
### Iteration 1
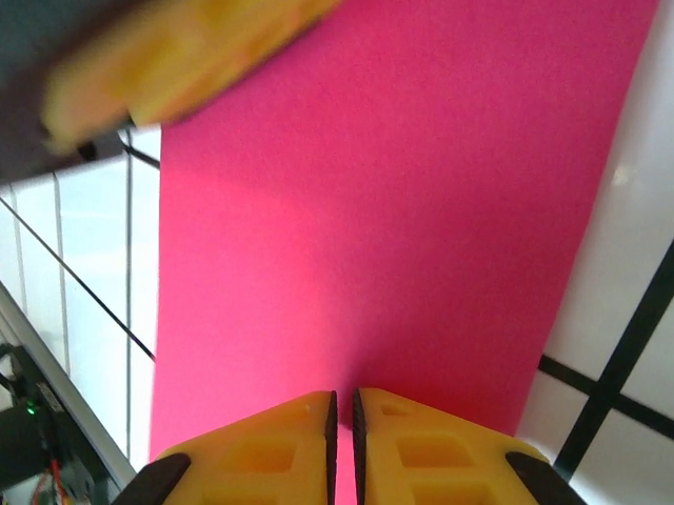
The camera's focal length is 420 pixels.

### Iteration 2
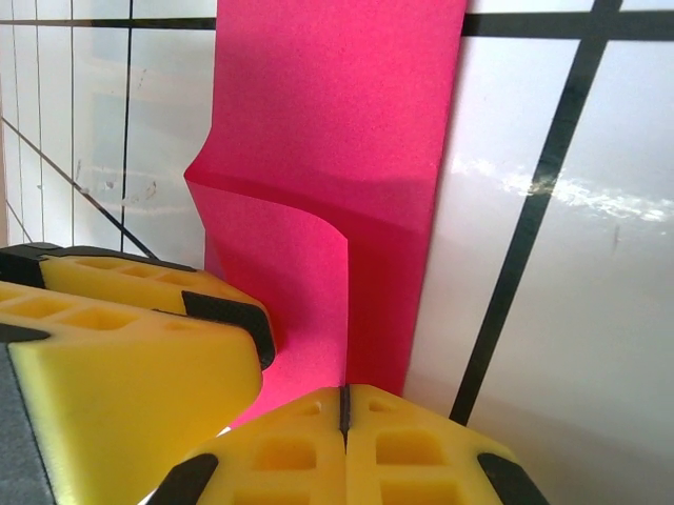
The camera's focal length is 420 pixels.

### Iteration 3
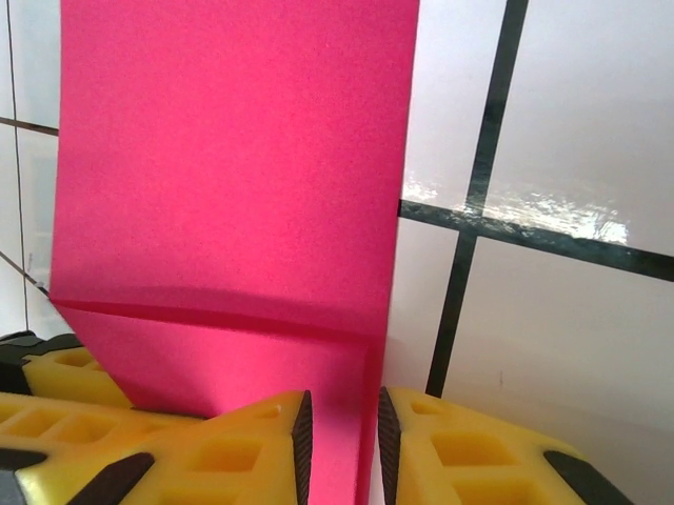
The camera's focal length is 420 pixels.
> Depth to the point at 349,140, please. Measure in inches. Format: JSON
{"estimate_in": 3.9}
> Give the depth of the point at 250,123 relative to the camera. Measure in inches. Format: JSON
{"estimate_in": 4.4}
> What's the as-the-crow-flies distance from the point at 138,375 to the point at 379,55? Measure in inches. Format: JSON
{"estimate_in": 4.3}
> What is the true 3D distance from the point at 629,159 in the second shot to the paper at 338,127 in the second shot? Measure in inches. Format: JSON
{"estimate_in": 2.4}
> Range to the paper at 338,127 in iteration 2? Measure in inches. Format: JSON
{"estimate_in": 4.0}
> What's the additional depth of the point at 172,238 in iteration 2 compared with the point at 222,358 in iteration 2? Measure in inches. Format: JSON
{"estimate_in": 3.7}
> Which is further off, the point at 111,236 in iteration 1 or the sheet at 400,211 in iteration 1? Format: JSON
{"estimate": "point at 111,236 in iteration 1"}
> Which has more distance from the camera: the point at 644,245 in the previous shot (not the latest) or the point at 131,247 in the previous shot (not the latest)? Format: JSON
{"estimate": "point at 131,247 in the previous shot (not the latest)"}
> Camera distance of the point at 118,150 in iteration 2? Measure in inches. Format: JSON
{"estimate_in": 8.5}
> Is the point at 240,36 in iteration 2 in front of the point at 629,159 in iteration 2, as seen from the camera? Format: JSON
{"estimate": false}
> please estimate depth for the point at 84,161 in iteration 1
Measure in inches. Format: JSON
{"estimate_in": 3.4}
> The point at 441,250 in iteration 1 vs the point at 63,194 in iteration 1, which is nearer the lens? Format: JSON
{"estimate": "point at 441,250 in iteration 1"}
